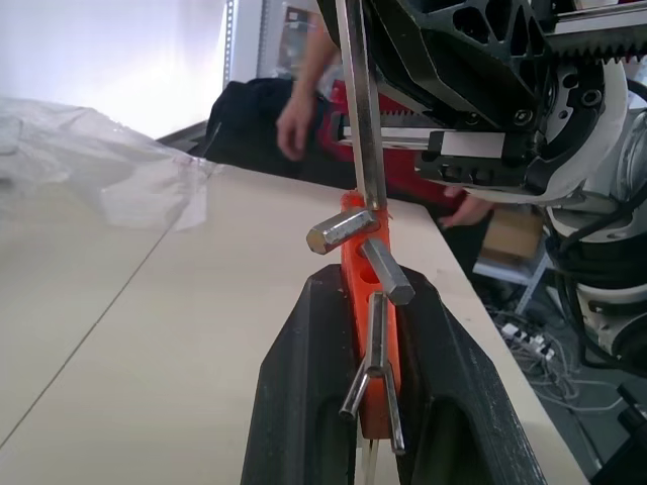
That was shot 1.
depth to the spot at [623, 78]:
11.2 centimetres
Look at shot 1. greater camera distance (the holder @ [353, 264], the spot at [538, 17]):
the spot at [538, 17]
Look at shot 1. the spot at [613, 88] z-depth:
11.2 centimetres
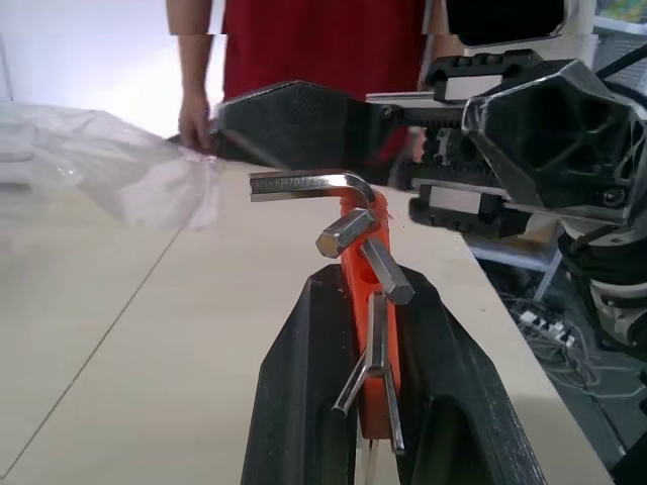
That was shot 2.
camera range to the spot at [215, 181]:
57.3 centimetres
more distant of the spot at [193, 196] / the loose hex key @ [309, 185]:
the spot at [193, 196]
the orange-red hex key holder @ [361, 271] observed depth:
7.5 centimetres
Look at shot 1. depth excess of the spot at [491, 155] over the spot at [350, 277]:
3.2 centimetres
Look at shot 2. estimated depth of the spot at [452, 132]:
12.5 centimetres
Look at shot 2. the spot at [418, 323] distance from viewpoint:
6.8 centimetres
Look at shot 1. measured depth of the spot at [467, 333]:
6.9 centimetres
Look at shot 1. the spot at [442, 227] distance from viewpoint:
72.1 centimetres
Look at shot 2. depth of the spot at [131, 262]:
39.0 centimetres
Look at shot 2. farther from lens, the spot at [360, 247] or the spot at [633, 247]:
the spot at [633, 247]
